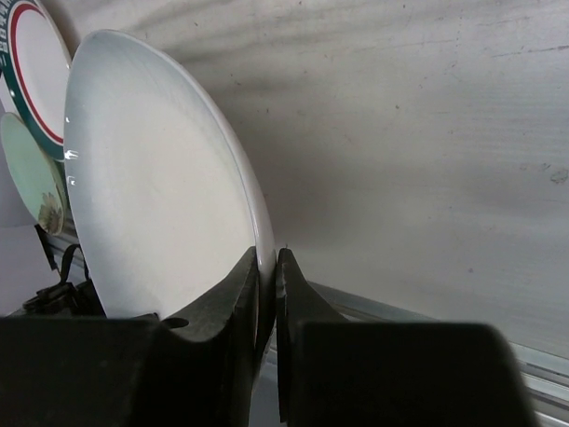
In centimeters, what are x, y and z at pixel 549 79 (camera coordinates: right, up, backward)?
(11.6, 5.8, -15.8)

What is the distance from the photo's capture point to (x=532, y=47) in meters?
0.158

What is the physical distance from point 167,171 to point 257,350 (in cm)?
14.9

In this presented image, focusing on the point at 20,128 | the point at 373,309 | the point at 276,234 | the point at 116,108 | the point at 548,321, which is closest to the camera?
the point at 548,321

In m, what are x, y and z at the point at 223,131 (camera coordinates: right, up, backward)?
(-0.024, 0.032, -0.145)

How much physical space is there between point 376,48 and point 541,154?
0.098 metres

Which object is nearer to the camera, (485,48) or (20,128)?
(485,48)

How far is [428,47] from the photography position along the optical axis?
183 mm

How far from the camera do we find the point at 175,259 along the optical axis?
24.2 centimetres

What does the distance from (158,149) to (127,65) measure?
5.1 centimetres

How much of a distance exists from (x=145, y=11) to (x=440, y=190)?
0.910 feet

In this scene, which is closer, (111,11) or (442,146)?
(442,146)

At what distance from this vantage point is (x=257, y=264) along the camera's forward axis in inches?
5.05

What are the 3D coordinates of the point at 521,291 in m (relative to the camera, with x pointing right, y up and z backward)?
(0.129, -0.042, -0.195)

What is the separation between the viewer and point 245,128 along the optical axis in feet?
0.922

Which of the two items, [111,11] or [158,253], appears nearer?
[158,253]

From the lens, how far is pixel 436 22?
0.177 meters

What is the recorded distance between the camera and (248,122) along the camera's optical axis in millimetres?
277

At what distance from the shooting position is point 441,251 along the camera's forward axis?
21.6 cm

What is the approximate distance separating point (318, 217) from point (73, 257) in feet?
1.741

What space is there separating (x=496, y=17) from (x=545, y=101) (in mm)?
43

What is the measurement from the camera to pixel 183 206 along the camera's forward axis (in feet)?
0.742

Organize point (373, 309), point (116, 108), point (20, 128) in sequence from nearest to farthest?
1. point (116, 108)
2. point (373, 309)
3. point (20, 128)
